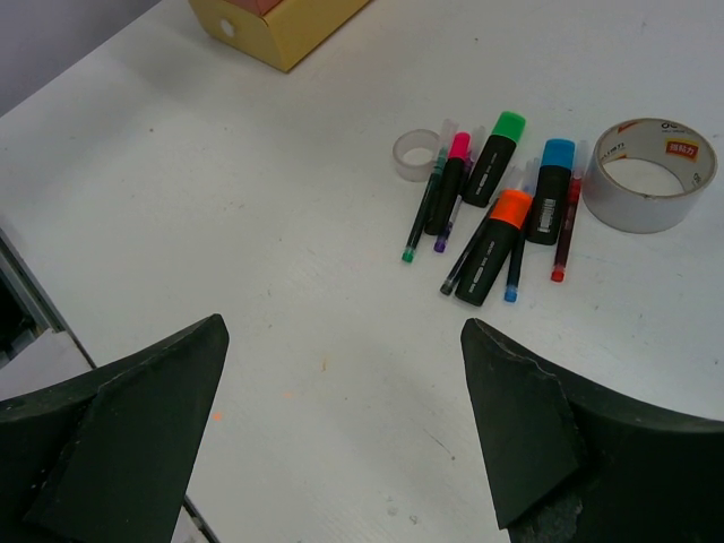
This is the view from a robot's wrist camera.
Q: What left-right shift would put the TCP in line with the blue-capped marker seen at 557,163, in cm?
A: 17.6 right
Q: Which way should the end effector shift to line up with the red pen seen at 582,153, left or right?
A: right
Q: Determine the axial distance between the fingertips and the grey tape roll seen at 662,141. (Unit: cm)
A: 24.0
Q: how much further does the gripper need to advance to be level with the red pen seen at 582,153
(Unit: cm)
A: 26.0
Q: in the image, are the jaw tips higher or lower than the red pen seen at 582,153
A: lower
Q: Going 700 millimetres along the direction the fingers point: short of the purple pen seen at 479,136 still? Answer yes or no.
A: no
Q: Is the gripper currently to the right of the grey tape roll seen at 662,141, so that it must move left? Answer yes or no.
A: no
